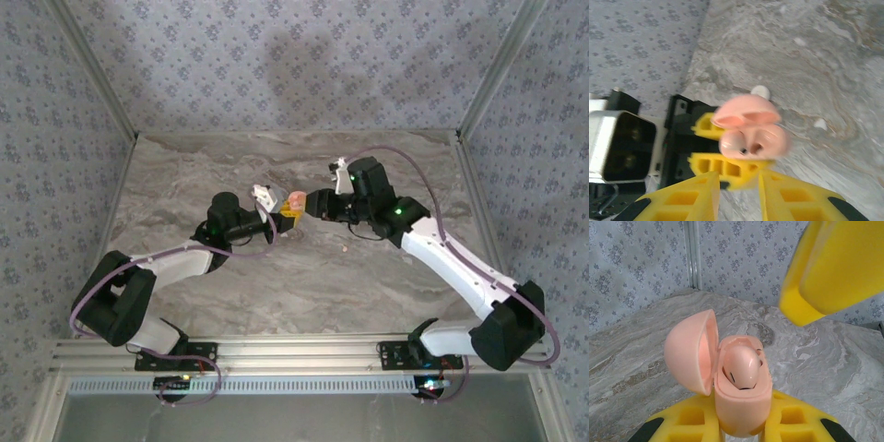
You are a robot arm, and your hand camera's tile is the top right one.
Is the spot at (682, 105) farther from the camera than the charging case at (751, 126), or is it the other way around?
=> Farther: the spot at (682, 105)
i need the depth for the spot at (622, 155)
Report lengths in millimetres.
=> Maybe 117 millimetres.
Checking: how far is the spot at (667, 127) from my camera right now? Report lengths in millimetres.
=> 173 millimetres, roughly.
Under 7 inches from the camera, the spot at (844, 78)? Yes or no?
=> No
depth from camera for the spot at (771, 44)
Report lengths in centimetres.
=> The depth is 42 centimetres.
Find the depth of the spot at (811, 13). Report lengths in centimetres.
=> Looks like 37 centimetres.
